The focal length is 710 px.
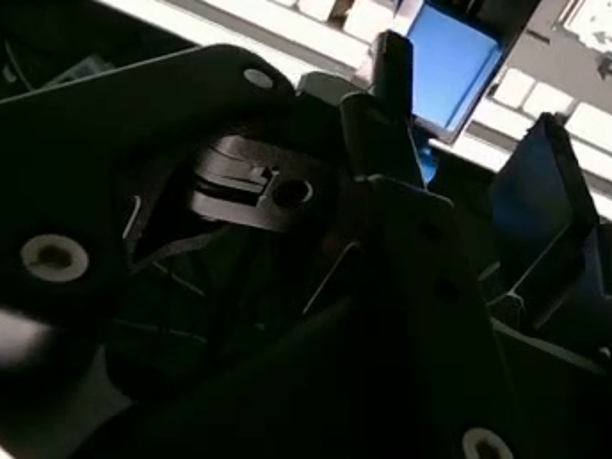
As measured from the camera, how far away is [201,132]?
97mm

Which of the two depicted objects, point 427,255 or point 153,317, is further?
point 153,317

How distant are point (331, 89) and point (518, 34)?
5.8cm

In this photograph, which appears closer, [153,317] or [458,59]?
[458,59]

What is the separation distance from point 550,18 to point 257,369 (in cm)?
25.9

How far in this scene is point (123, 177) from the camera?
0.086 m

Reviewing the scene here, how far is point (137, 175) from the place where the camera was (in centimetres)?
8.9

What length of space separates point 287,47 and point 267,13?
19 mm

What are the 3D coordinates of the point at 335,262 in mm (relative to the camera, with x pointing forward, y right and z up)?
(103, 4, -5)

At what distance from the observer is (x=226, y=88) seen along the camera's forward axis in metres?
0.104

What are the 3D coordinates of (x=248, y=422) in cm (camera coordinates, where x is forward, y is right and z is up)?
(7.0, -0.5, -1.8)

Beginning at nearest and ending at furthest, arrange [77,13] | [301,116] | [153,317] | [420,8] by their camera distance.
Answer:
1. [301,116]
2. [420,8]
3. [77,13]
4. [153,317]

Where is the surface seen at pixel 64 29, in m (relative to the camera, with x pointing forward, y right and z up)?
(1.272, -0.420, 0.353)

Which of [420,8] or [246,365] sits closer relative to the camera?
[246,365]

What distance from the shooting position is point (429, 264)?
0.085 metres

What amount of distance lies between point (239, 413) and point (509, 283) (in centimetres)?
7.4

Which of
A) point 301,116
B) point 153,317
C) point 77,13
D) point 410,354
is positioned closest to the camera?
point 410,354

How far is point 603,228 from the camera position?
11.9cm

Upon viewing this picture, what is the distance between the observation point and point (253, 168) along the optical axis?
0.107 metres

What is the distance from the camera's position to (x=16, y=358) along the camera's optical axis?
70 millimetres

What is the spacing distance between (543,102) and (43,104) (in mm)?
286

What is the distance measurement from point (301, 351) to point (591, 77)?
275 mm

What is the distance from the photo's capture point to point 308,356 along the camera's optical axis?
0.079 metres
